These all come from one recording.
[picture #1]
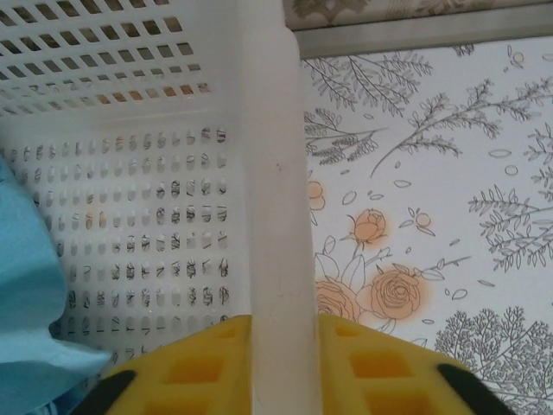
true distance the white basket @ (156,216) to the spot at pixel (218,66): 9.5 cm.
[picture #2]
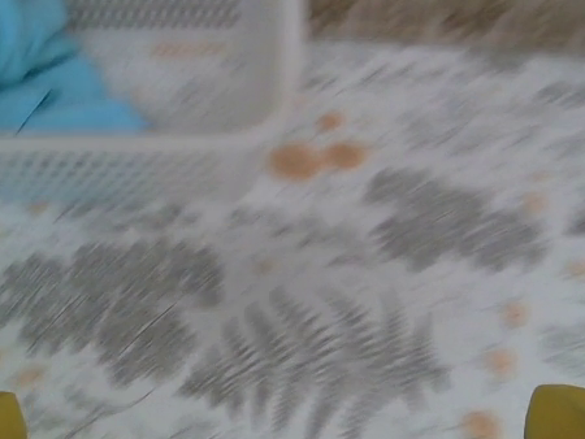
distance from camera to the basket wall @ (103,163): 29.3 cm.
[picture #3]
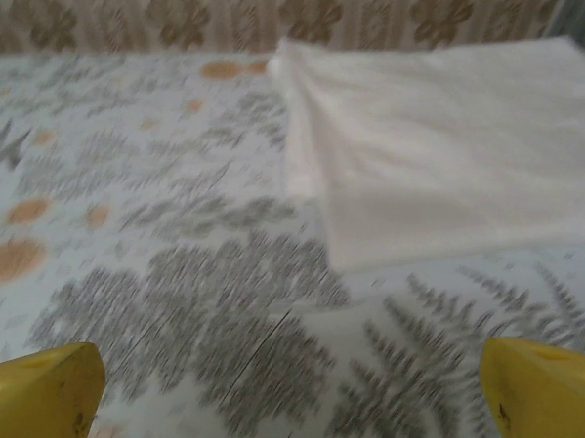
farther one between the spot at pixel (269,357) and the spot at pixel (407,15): The spot at pixel (407,15).
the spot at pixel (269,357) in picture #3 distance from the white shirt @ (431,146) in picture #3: 17.9 cm.
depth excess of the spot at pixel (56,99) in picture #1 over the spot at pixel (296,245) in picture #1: 10.4 cm.
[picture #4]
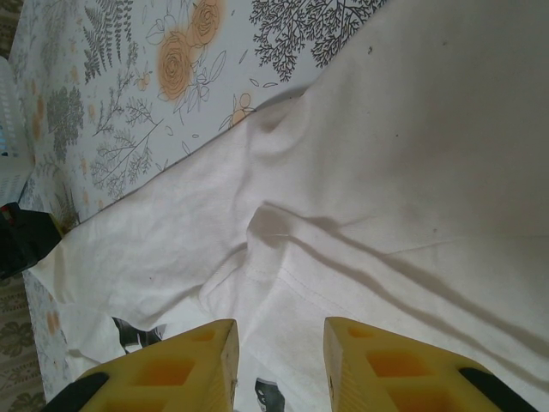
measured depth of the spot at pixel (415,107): 12.4 cm.
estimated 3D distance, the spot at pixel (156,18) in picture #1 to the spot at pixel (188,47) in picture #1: 2.2 cm.
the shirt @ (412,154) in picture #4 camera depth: 12.7 cm.
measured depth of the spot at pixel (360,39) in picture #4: 13.2 cm.
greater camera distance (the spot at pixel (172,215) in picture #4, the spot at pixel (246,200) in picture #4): The spot at pixel (172,215) in picture #4.
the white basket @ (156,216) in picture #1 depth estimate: 20.3 cm.
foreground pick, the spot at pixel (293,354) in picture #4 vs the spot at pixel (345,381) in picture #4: The spot at pixel (345,381) in picture #4.
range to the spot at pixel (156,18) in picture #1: 13.6 cm.
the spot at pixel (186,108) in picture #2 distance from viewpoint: 42.4 cm.
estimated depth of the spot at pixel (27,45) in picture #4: 45.5 cm.
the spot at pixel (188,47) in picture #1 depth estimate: 15.6 cm.
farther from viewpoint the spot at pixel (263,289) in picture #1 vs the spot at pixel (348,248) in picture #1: The spot at pixel (348,248) in picture #1.
